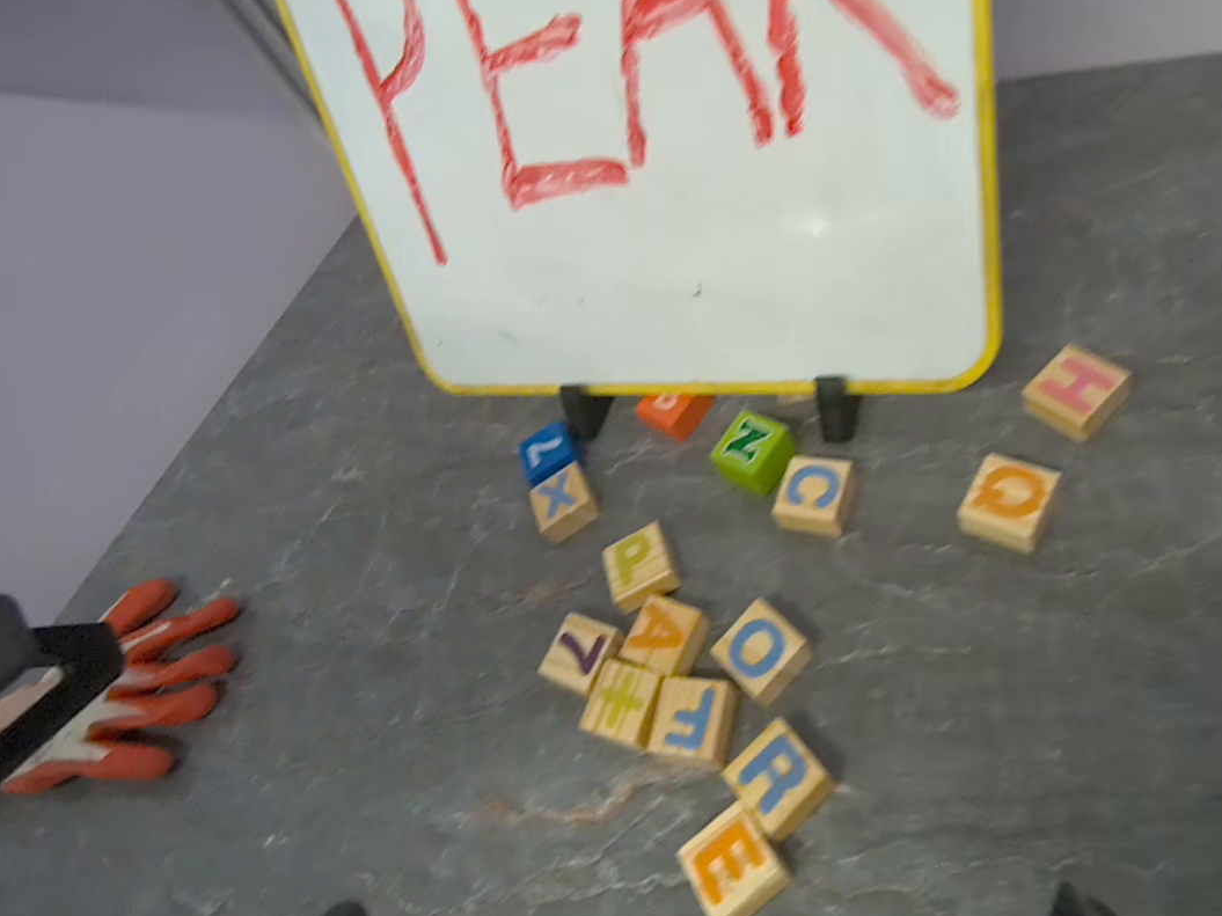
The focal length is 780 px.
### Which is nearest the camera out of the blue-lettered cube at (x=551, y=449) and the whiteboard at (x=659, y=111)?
the whiteboard

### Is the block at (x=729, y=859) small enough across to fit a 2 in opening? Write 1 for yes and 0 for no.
1

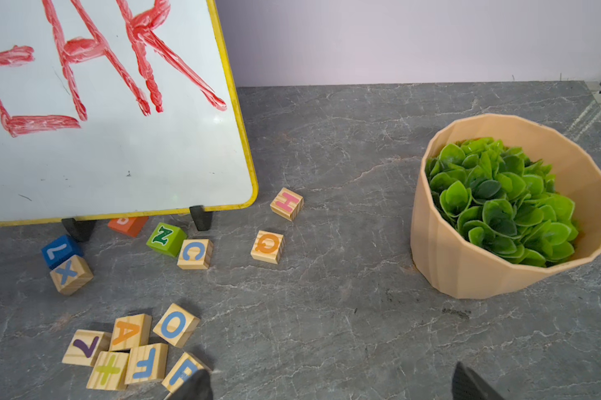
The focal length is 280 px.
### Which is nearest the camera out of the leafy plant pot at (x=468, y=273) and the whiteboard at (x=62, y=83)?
the leafy plant pot

